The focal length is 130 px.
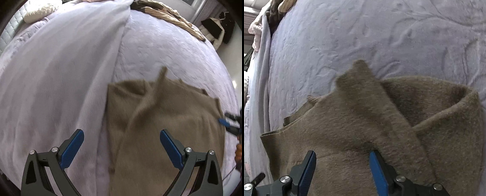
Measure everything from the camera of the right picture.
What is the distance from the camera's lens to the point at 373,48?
0.473 ft

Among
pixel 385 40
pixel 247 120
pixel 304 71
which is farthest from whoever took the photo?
pixel 247 120

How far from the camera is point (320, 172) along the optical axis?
160 millimetres

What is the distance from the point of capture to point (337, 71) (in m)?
0.18

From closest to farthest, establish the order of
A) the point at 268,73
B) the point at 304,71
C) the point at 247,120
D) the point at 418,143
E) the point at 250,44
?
the point at 418,143
the point at 304,71
the point at 268,73
the point at 247,120
the point at 250,44

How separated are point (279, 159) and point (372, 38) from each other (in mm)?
350

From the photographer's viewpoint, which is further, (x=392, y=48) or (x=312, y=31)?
(x=312, y=31)

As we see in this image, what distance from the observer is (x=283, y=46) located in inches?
14.79

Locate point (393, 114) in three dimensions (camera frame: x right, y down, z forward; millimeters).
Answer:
(25, 14, 116)

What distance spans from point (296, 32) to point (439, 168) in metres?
0.42

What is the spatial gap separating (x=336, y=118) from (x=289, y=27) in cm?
42.5

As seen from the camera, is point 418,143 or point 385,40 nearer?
point 418,143

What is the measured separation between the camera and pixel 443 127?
0.09 m

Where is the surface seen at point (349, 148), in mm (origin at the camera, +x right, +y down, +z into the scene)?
(-17, 58, 146)

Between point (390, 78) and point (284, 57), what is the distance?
36.4 centimetres

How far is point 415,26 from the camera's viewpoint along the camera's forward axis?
115 millimetres

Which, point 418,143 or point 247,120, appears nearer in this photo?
point 418,143

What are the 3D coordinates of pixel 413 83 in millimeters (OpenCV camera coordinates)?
(44, -14, 112)

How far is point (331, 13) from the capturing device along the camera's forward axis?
0.685ft

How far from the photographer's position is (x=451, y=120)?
3.38 inches

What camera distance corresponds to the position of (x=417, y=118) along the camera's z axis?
4.25 inches

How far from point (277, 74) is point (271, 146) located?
23.2cm

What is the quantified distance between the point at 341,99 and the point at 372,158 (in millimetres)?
79
